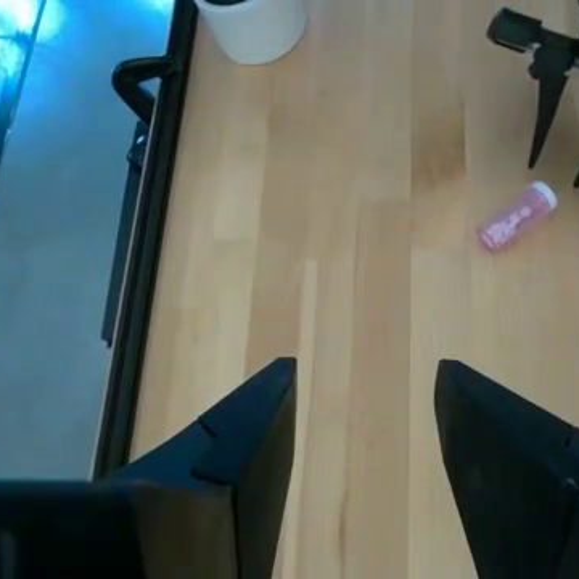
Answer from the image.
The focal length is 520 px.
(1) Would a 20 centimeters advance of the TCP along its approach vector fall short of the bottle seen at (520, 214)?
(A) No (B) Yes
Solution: B
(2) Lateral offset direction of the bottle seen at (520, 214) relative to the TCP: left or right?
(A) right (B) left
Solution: A
